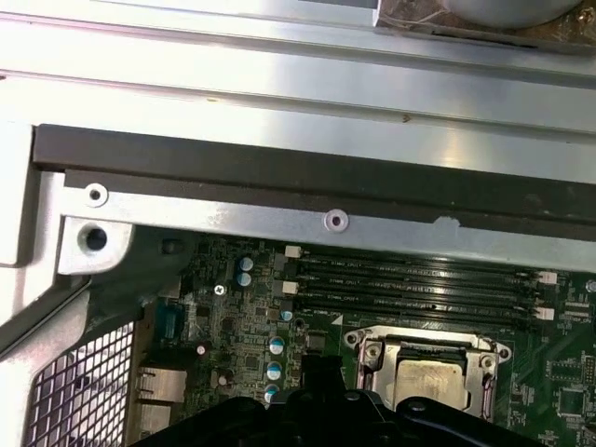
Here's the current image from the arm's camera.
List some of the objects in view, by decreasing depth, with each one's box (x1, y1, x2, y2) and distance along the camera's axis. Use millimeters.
1. silver screw: [586, 279, 596, 292]; 225 mm
2. black memory slot: [298, 254, 530, 288]; 223 mm
3. black memory slot: [297, 275, 534, 307]; 223 mm
4. green computer motherboard: [150, 236, 596, 447]; 222 mm
5. black memory slot: [295, 294, 534, 330]; 221 mm
6. silver screw: [366, 345, 379, 359]; 218 mm
7. silver screw: [408, 400, 426, 412]; 106 mm

